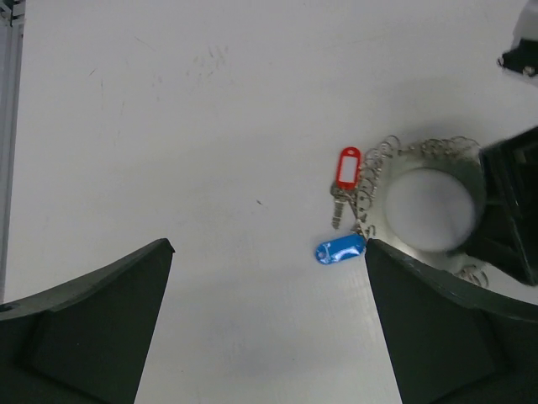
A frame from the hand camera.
Q1. Would a rule saying the gripper must be to the right of the small silver key located at x=339, y=194, in the camera's view, be satisfied?
A1. no

Q2. If I slice the image with a vertical cut through the gripper, which piece, right or left, would not contain the small silver key located at x=339, y=194?
A2. left

